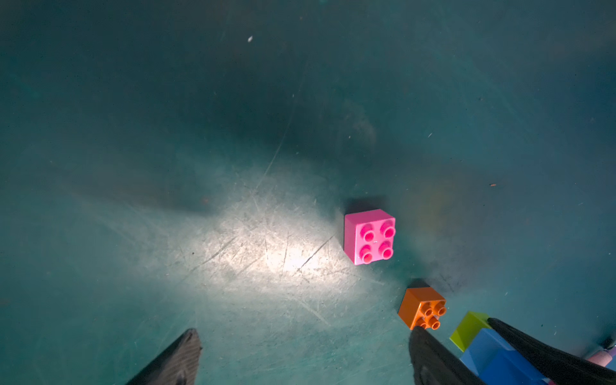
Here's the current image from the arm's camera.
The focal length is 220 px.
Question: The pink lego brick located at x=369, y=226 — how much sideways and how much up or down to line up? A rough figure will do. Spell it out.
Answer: right five centimetres, up zero centimetres

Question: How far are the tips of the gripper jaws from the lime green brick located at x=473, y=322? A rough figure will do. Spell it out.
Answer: eighteen centimetres

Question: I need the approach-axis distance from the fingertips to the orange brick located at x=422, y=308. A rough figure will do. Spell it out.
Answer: seven centimetres

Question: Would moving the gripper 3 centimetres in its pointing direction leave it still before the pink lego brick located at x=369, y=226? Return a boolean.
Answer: true

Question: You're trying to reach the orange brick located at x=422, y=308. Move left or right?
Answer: right

